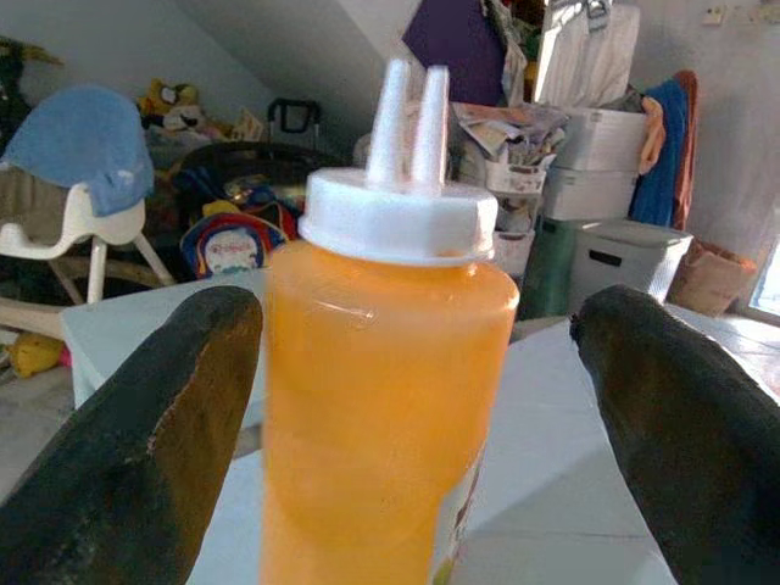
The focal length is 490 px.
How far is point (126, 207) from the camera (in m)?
1.192
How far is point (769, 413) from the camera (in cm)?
6.1
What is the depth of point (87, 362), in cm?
85.3
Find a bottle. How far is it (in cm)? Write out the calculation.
Location: (379, 404)
Opposite edges: (268, 320), (512, 325)
Size in pixels = √((512 − 268)² + (325 − 320)²) = 244 px
Real size ≈ 4.9 cm
Distance = focal length × real size / size in pixels = 490 × 4.9 / 244 = 9.8 cm
